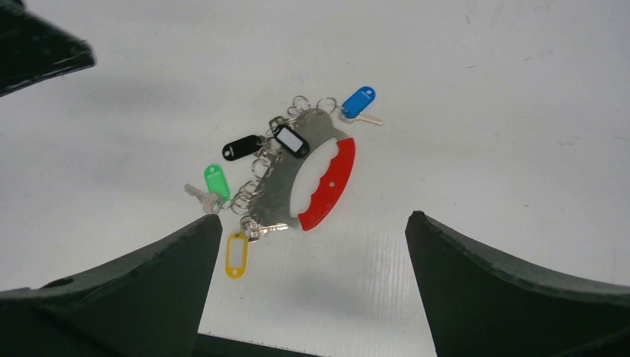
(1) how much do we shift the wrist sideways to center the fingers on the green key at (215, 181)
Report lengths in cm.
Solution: Left by 11.4 cm.
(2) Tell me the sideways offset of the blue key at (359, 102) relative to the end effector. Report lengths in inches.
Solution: Right by 2.1 in.
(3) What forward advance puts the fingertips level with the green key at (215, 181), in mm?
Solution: 154 mm.
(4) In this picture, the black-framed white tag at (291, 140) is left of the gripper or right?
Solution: Left.
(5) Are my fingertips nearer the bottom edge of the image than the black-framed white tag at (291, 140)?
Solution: Yes.
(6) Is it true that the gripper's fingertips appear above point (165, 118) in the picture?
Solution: No.
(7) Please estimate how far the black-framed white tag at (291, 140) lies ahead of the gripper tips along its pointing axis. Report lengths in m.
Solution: 0.191 m.
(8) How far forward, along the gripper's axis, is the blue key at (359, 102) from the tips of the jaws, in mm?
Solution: 232 mm.
